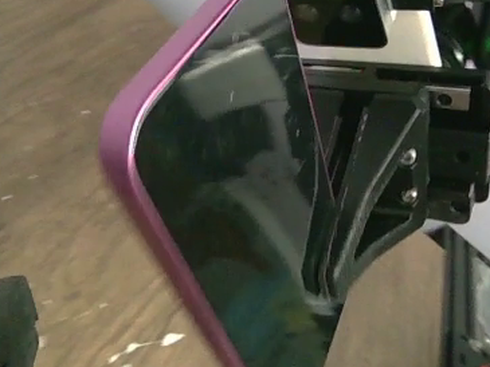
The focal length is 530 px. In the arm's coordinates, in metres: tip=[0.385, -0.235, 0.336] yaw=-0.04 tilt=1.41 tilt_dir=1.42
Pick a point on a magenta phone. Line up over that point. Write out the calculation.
Magenta phone: pixel (211, 154)
Going straight down, the gripper lands: below the image
Gap right in the image ≈ -0.017 m
Gap up in the image ≈ 0.032 m
Image right, in the arm's axes = (cos(yaw), sin(yaw)) = (cos(-0.04), sin(-0.04)) = (0.999, -0.040)
Image up, in the arm's axes = (-sin(yaw), cos(yaw)) = (0.040, 0.999)
Move = gap right * image right + gap up * image up = -0.017 * (0.999, -0.040) + 0.032 * (0.040, 0.999) = (-0.016, 0.033) m
Target = tip + move = (0.385, -0.235) + (-0.016, 0.033) = (0.369, -0.202) m
Distance to move = sqrt((-0.016)^2 + 0.033^2) = 0.037 m
Lined up before moving (within 0.02 m)? 0.037 >= 0.02, so no
